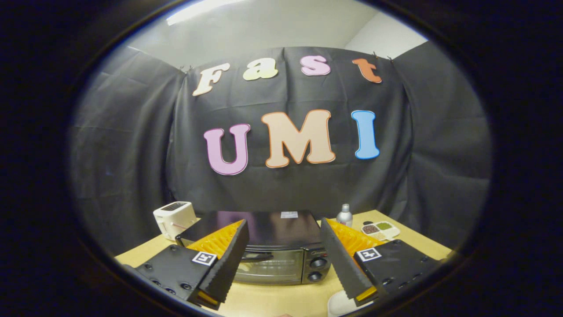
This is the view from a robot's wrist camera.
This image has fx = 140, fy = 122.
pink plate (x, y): no pink plate in view
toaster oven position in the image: 264,246
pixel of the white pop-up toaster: 174,219
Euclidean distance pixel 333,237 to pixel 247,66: 42.6 in
